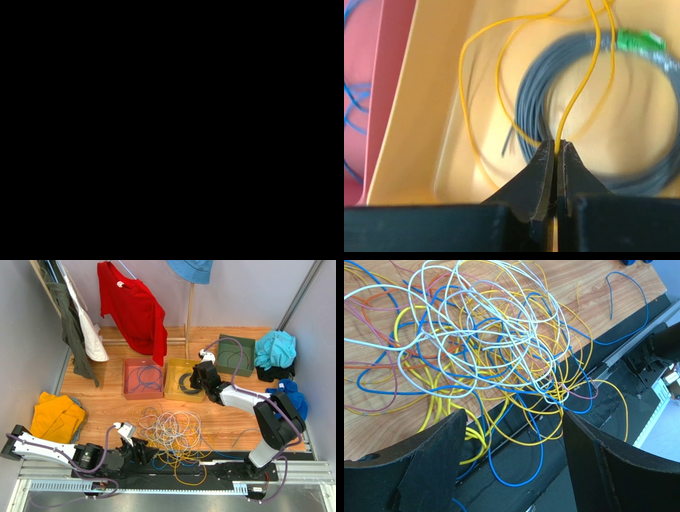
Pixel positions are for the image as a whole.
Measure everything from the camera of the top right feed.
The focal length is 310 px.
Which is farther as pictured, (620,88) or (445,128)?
(445,128)

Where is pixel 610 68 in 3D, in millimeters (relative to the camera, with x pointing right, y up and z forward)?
(67, 39, 201)

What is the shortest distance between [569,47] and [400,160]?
0.452 ft

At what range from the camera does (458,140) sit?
25.1cm

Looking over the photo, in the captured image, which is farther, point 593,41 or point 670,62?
point 593,41

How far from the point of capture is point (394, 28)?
0.219 metres

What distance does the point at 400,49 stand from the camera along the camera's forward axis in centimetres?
22.4

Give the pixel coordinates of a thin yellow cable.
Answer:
(598, 40)

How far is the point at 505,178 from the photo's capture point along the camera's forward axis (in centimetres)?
23.3

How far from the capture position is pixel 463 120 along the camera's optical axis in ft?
0.820

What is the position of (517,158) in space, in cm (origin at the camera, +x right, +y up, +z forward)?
(0.5, -2.3, 22.9)

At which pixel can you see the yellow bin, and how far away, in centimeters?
(417, 87), 21.6 centimeters

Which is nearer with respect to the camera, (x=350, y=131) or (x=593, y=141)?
(x=593, y=141)

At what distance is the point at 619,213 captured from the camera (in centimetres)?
3.3

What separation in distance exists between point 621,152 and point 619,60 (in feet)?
0.202

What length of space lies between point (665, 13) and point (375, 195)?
8.72 inches

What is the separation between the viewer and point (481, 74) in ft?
0.801

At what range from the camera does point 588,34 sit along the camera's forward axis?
0.202 m

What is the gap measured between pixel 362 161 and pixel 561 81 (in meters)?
0.194
